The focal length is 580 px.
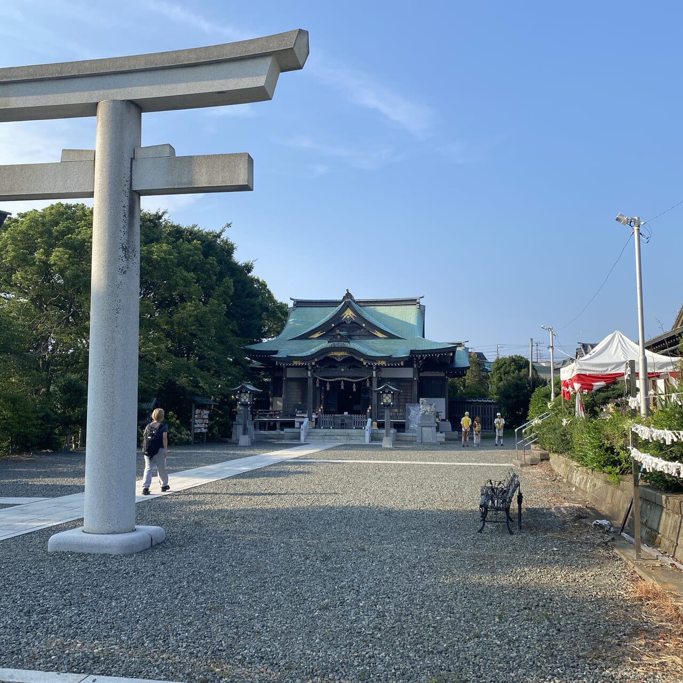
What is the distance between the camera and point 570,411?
669 inches

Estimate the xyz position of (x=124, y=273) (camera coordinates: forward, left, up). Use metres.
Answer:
(6.31, 2.35, 0.74)

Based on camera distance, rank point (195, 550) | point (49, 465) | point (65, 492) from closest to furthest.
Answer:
point (195, 550) → point (65, 492) → point (49, 465)

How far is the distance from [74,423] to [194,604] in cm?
1643

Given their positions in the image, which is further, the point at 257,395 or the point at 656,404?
the point at 257,395

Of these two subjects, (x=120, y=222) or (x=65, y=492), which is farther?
(x=65, y=492)

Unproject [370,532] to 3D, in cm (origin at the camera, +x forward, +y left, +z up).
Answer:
(715, -35, -235)

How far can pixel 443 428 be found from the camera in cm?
2997

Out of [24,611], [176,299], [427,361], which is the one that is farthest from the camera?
[427,361]

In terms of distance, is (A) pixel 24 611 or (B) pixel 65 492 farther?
(B) pixel 65 492

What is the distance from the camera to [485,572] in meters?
5.50

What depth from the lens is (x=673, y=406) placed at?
6.36 metres

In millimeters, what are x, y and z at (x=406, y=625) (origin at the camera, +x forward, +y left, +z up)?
(4090, -455, -1989)

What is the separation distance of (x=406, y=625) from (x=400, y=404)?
26379 millimetres

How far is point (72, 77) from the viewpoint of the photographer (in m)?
6.67

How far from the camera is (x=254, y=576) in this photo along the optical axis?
17.3 ft

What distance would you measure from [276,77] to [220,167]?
3.94 feet

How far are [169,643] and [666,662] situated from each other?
10.1ft

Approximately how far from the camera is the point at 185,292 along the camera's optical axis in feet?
80.1

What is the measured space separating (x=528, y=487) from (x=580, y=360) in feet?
15.2

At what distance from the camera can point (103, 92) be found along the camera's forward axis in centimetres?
661

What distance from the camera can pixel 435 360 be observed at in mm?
30859

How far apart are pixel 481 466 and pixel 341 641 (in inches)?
517
